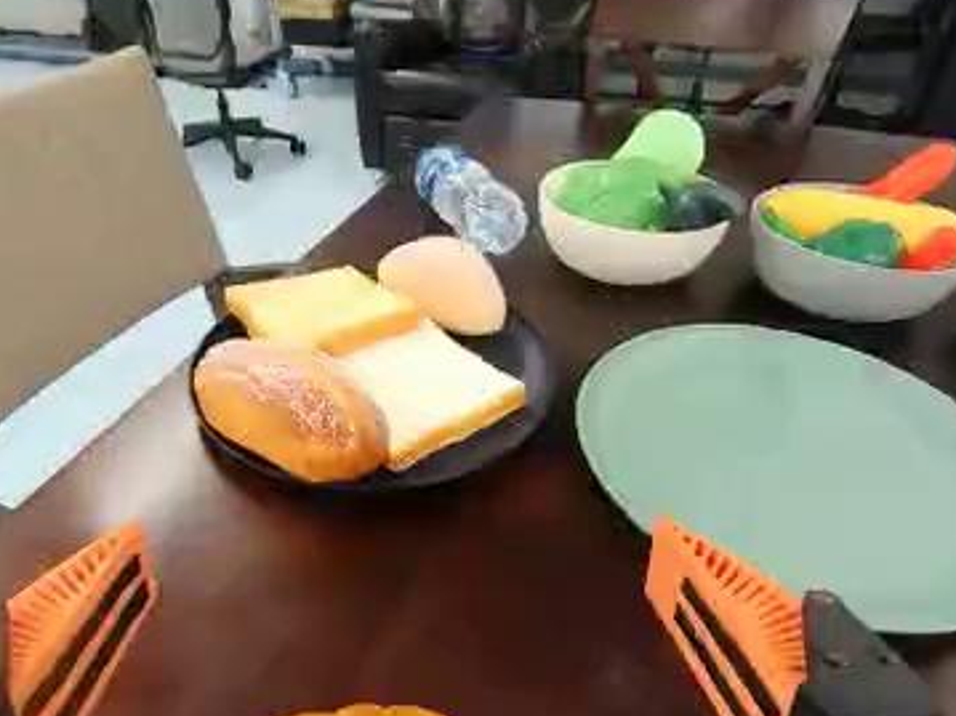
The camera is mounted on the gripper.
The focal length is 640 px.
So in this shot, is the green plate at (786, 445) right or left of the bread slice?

right

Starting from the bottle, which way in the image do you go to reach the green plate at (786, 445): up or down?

down

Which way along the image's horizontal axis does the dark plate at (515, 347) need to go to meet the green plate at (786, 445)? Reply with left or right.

right

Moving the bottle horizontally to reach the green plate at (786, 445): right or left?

right

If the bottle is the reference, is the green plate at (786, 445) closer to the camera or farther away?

closer

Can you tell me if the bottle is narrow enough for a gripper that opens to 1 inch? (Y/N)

N

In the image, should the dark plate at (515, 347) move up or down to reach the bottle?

up

